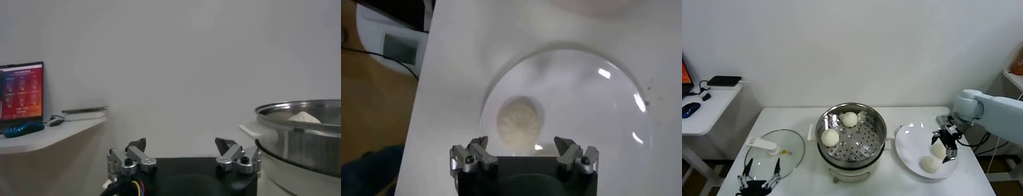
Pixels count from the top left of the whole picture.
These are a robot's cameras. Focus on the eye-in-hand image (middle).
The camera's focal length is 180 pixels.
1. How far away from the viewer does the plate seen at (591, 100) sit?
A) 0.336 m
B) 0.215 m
A) 0.336 m
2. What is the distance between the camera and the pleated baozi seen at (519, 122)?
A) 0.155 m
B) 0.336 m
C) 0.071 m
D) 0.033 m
B) 0.336 m
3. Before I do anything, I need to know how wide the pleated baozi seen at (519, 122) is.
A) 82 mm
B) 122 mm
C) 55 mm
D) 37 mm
A) 82 mm
